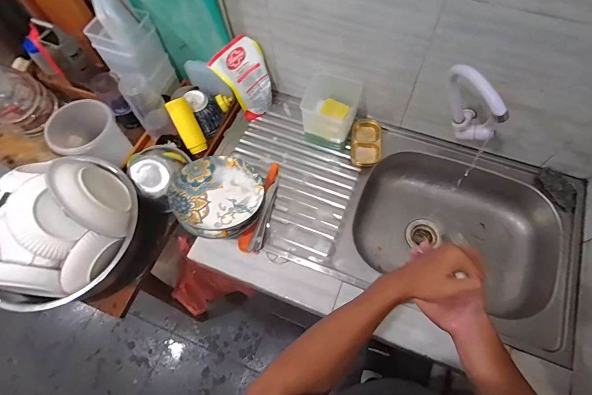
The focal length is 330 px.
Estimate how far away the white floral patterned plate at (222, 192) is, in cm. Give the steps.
Edges: (167, 196), (264, 196)
Actual span ≈ 24.5 cm
Apparent span = 264 - 167 = 97 px
Depth = focal length · actual span / apparent span = 330 · 24.5 / 97 = 83.4 cm
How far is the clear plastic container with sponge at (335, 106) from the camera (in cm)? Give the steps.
Edges: (338, 76), (317, 144)
Actual span ≈ 20.0 cm
Apparent span = √((338 - 317)² + (144 - 76)²) = 71 px
Depth = focal length · actual span / apparent span = 330 · 20.0 / 71 = 93.0 cm
